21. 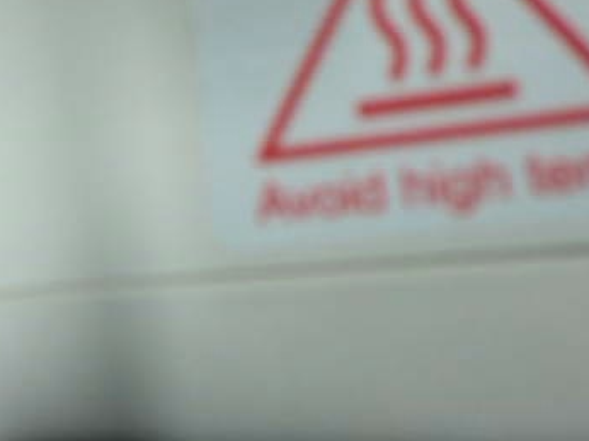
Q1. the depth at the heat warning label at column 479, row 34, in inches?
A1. about 1.9 inches

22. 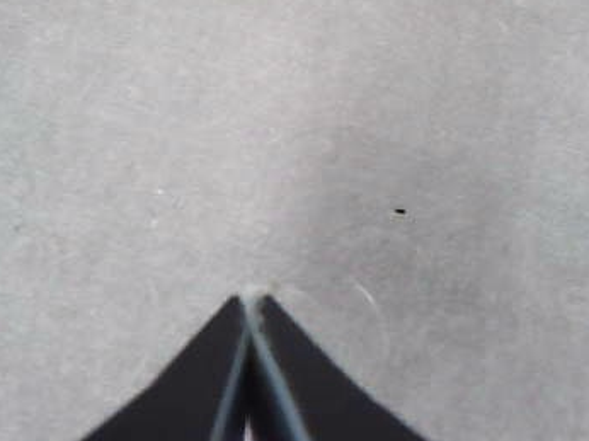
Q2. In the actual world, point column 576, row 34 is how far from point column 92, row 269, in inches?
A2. about 11.3 inches

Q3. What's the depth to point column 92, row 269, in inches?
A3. about 12.5 inches

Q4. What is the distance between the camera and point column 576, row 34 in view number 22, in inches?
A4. about 16.7 inches

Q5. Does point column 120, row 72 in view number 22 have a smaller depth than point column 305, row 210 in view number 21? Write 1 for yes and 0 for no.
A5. 0

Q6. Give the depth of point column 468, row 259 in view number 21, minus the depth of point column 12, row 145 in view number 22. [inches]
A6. -10.7 inches

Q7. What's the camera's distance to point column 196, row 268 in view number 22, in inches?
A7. about 13.0 inches

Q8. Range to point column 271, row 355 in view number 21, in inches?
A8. about 2.2 inches

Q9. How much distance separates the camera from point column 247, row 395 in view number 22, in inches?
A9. about 4.6 inches

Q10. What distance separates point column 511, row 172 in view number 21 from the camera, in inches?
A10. about 2.0 inches

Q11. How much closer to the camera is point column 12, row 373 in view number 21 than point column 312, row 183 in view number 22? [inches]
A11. 11.7 inches

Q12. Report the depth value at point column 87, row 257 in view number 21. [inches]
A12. about 2.2 inches

